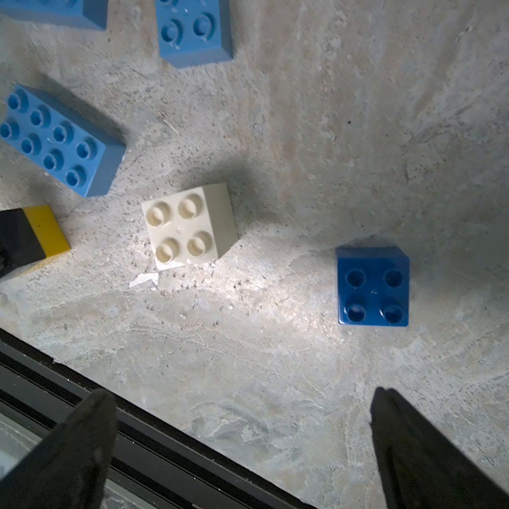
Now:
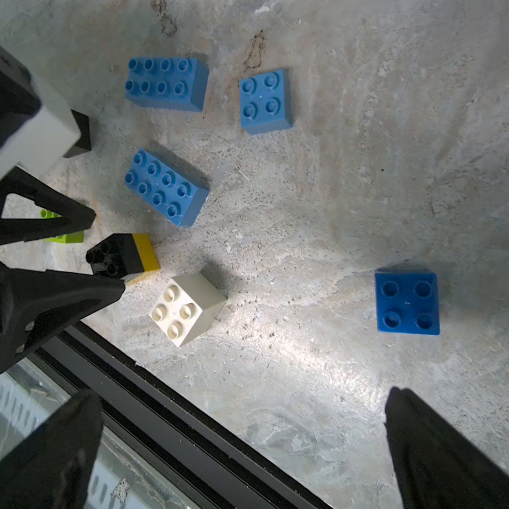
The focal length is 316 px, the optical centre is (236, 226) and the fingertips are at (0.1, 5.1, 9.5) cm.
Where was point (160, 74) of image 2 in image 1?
out of view
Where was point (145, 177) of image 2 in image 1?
[30, 129]
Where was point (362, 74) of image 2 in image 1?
out of view
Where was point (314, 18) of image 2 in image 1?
out of view
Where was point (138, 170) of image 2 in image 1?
[18, 118]
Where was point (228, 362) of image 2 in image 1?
[166, 355]
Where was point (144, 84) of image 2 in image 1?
out of view
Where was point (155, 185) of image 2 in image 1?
[46, 141]
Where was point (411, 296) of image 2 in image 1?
[379, 286]
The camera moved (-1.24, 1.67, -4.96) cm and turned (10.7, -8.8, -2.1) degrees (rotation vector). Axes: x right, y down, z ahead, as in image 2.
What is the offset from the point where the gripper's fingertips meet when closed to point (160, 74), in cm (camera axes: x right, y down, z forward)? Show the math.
In image 1: out of view, so can't triangulate
Depth: about 23.6 cm
Right of the camera: about -5.7 cm
Down from the camera: about -10.6 cm
Offset = (right, down, depth) - fingertips = (-5.7, -10.6, 23.6) - (0.1, 5.1, 9.5) = (-5.8, -15.7, 14.1) cm
Would closing now pinch that exact spot? no
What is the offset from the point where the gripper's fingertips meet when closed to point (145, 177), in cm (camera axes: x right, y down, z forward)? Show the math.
In image 1: (30, 129)
Lens distortion: small
Corrected for the turn = (30, 129) rotated by (-10.7, 8.8, 2.1) degrees = (102, 190)
Parallax in x = 102 - 145 = -43 px
Pixels from centre = 102 - 236 = -134 px
Depth = (focal length * move right - pixels from centre * move ahead) / parallax = (316 * (-1.24) - (-134) * (-4.96)) / (-43) = (-391.84 - 664.64) / (-43) = -1056.48 / (-43) = 24.6 cm
Right of the camera: about -7.1 cm
Down from the camera: about -3.6 cm
Offset = (right, down, depth) - fingertips = (-7.1, -3.6, 24.6) - (0.1, 5.1, 9.5) = (-7.2, -8.7, 15.1) cm
Would closing now pinch that exact spot? no
